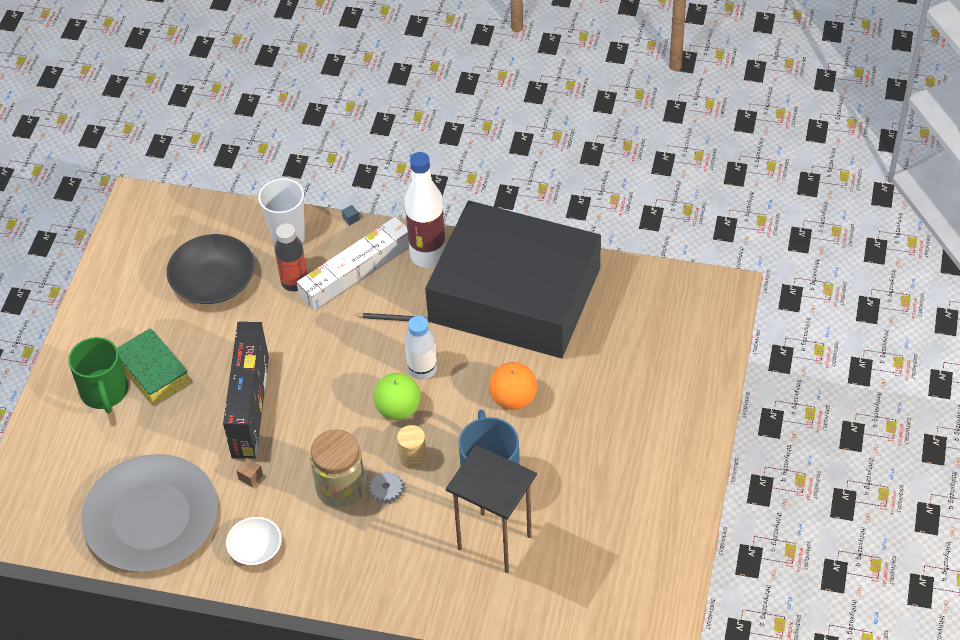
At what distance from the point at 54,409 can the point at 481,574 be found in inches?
28.78

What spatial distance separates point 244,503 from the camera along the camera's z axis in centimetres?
285.4

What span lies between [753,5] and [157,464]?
211.5 cm

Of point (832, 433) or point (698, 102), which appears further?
point (698, 102)

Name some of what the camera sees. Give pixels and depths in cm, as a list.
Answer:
- cup (283, 205): 313.6 cm
- bowl (253, 540): 281.0 cm

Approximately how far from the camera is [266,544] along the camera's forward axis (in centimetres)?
280.5

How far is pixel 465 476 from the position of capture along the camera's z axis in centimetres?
266.9

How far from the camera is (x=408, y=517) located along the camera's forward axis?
282.9cm

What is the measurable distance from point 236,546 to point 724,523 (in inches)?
44.35

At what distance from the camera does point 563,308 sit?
9.656 ft

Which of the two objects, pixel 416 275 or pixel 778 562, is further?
pixel 778 562

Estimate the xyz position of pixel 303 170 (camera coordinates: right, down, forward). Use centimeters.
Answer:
(-38.4, -32.5, 415.1)

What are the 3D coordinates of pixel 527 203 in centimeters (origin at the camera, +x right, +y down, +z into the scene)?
(10.1, -24.8, 407.2)

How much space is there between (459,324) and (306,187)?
118.8cm

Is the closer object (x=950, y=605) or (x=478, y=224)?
(x=478, y=224)

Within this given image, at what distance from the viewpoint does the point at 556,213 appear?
4052 millimetres

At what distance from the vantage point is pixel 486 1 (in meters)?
4.450

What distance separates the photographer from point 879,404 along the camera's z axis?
3.729 m
